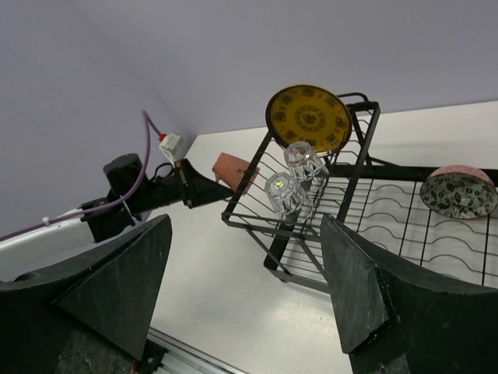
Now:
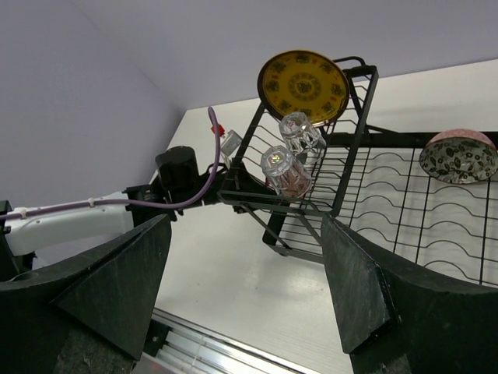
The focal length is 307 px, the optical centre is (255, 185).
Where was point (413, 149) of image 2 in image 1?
[415, 183]
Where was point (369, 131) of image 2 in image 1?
[372, 163]
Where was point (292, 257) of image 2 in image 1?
[292, 283]
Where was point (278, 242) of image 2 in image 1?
[279, 268]
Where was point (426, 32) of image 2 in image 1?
[428, 72]
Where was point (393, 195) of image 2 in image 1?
[394, 226]
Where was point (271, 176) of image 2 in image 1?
[274, 201]
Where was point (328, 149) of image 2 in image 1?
[330, 179]
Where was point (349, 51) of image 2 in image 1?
[356, 86]
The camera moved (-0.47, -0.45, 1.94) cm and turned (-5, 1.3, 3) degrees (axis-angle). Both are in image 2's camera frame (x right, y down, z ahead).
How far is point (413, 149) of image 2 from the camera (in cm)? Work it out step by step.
Match in image 1: (415, 183)
Lens distortion: small
Without the rotation = (415, 183) rotated by (5, -1.3, -3) degrees = (406, 148)
Parallax in x = 406 - 413 = -7 px, too small to triangulate
Depth: about 62.0 cm
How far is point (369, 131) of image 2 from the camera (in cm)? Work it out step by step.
Match in image 1: (372, 163)
Lens distortion: small
Without the rotation = (372, 163) rotated by (5, -1.3, -3) degrees = (363, 130)
Parallax in x = 363 - 369 = -6 px, too small to triangulate
Depth: about 62.8 cm
